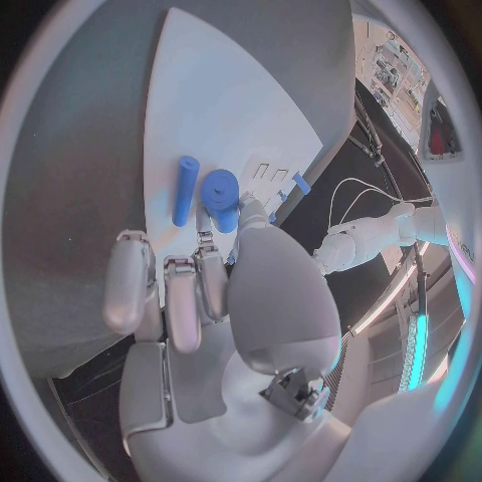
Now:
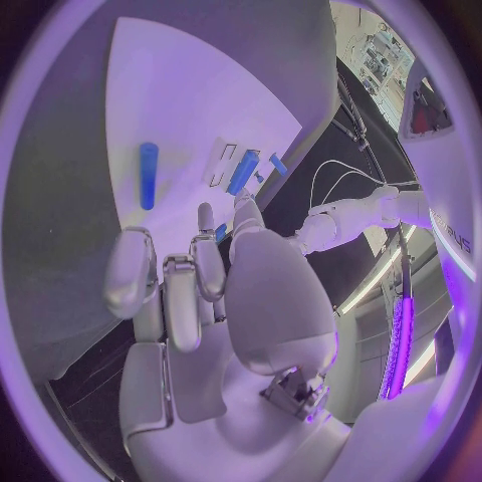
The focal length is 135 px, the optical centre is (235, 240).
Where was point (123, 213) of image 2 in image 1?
[152, 226]
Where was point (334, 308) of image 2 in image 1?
[348, 327]
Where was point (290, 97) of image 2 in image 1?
[317, 117]
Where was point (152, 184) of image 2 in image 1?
[188, 199]
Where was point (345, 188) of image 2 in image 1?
[363, 206]
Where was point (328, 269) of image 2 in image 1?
[344, 289]
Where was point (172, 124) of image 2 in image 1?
[212, 138]
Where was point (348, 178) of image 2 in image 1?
[366, 196]
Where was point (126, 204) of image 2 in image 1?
[156, 217]
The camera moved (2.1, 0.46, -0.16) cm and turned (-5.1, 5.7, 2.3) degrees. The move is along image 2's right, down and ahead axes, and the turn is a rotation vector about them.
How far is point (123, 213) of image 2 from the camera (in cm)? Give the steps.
In image 1: (152, 226)
Lens distortion: too large to triangulate
Depth ≈ 10.2 cm
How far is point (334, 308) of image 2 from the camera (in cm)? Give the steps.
In image 1: (348, 327)
Lens distortion: too large to triangulate
Depth ≈ 94.5 cm
